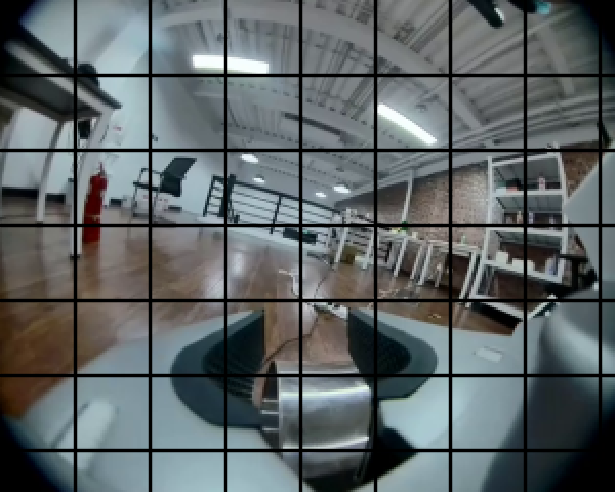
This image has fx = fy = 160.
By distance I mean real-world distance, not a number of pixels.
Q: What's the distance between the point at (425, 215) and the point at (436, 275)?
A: Roughly 1.31 m.
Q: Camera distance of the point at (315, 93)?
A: It's about 2.20 m away.
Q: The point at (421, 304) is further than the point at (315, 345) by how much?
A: 0.72 m, approximately.
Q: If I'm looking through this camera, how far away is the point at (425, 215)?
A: It's 2.88 m away.
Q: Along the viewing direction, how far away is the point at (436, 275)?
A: About 2.43 m from the camera.
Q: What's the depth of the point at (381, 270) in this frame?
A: Maybe 2.81 m.
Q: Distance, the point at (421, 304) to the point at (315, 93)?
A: Close to 3.71 m.
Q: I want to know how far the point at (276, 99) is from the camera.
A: That's 2.36 m.
